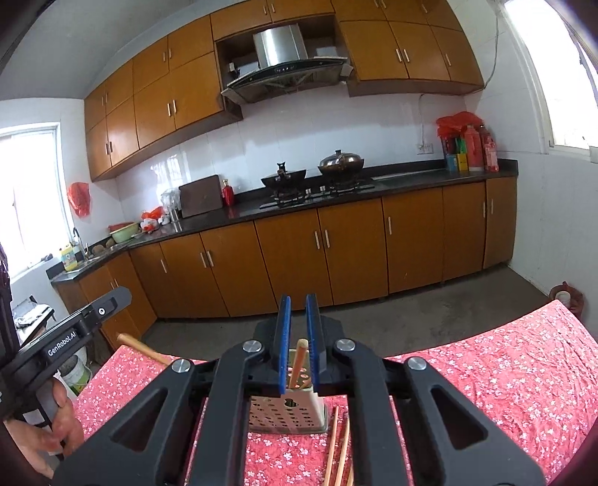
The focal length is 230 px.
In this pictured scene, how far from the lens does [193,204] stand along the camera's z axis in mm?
1826

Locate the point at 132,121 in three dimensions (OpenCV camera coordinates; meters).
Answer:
(-1.360, -0.993, 1.326)

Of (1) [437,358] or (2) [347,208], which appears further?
(2) [347,208]

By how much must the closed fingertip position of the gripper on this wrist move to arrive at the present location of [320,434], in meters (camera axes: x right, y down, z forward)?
(0.031, 0.241, 0.118)

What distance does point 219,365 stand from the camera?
0.065 metres

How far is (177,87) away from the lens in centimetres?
123.0

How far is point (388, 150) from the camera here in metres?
1.621

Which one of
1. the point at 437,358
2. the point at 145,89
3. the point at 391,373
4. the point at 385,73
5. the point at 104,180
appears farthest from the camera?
the point at 104,180

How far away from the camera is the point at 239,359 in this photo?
2.73 inches

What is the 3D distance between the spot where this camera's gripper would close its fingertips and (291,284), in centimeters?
133.9

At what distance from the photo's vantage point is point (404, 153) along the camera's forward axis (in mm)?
1613

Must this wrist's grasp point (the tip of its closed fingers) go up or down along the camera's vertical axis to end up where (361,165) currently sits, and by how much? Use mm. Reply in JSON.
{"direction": "up", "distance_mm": 533}

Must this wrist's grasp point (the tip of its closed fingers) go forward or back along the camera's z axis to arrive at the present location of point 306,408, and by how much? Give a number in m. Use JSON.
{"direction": "forward", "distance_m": 0.090}

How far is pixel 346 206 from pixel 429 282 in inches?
31.38

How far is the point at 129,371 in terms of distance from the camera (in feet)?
1.277

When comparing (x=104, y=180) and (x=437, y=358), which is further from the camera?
(x=104, y=180)

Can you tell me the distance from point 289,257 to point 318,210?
331 millimetres

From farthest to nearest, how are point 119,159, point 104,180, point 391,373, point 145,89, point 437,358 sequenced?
point 104,180
point 119,159
point 145,89
point 437,358
point 391,373

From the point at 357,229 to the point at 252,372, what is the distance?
1282 mm

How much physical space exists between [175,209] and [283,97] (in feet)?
4.346

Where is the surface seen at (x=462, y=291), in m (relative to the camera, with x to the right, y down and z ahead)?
(1.143, 0.334, 1.286)

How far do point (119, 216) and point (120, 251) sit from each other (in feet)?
2.795

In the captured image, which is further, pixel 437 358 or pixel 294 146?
pixel 294 146

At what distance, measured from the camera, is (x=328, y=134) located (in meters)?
1.634

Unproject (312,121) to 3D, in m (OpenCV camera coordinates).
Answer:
(0.108, -0.939, 1.609)

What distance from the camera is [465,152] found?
1310mm

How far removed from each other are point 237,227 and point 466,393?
1315 millimetres
